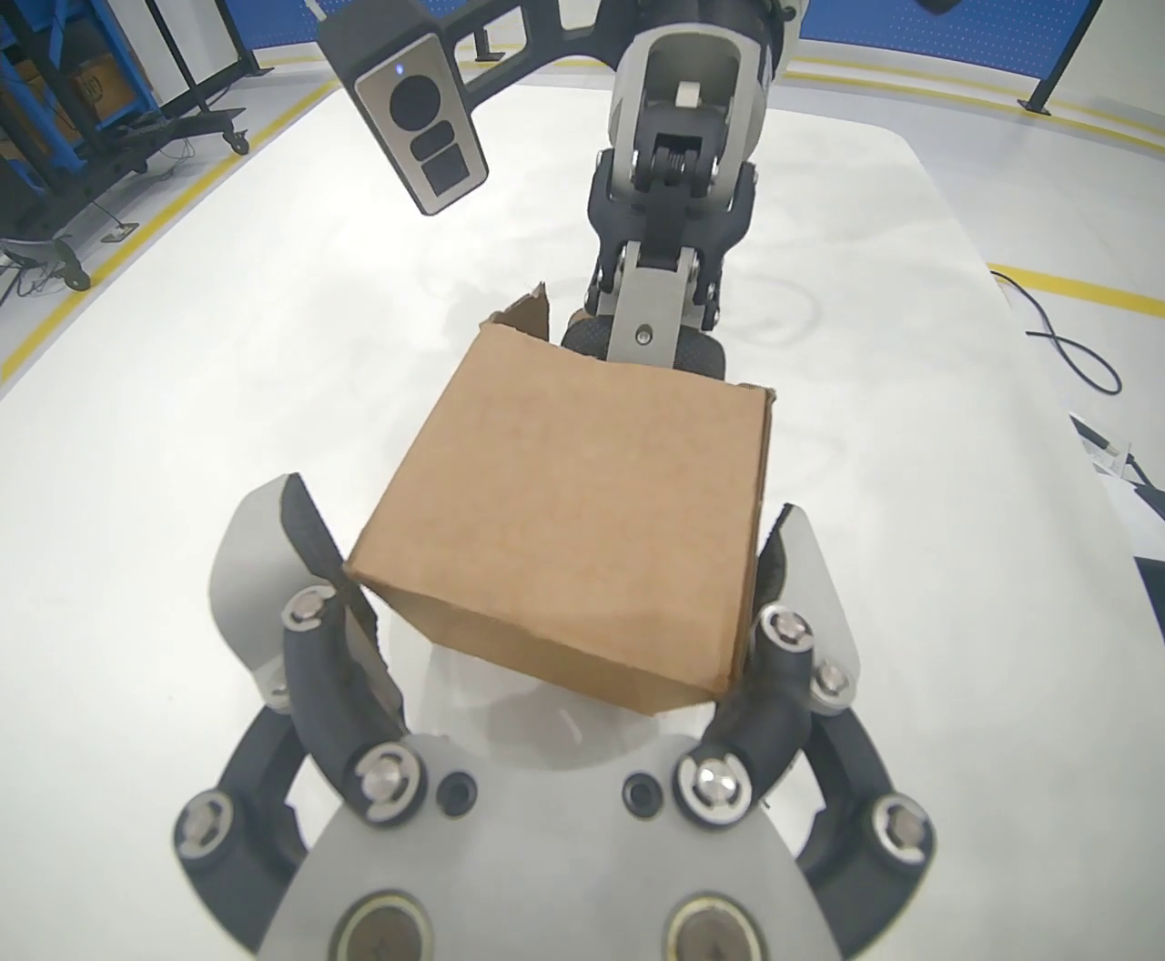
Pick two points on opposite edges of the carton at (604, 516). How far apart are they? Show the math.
True size ≈ 8.5 cm
Edge pixels: (418, 434), (754, 583)
Size in pixels = √((754 − 418)² + (583 − 434)²) = 368 px
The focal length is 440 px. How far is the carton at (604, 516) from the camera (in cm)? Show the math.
Distance from the camera = focal length × true size ÷ size in pixels = 440 × 8.5 ÷ 368 = 10.2 cm
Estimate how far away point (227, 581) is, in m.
0.082
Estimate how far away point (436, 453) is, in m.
0.105
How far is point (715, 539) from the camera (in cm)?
9.3
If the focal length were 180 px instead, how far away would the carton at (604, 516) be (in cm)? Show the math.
Distance from the camera = focal length × true size ÷ size in pixels = 180 × 8.5 ÷ 368 = 4.2 cm
